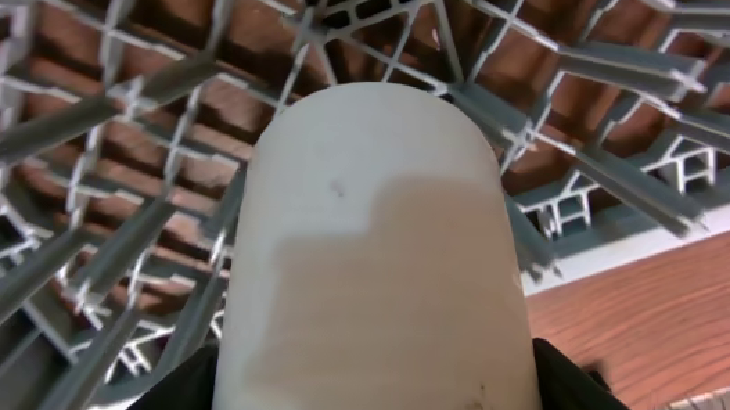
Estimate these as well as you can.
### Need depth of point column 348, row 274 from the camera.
Close to 7.2 cm.

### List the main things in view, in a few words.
pale cup-like object, grey pronged rack, wood-look surface, dark gripper parts

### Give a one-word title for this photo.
Rack

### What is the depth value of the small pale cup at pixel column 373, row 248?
Depth: 7.4 cm.

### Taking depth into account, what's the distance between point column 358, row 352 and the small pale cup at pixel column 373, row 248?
About 1.7 cm.

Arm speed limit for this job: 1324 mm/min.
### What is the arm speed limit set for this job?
1324 mm/min

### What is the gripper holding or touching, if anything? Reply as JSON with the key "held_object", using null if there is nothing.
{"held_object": "pale rounded object, possibly a cup"}

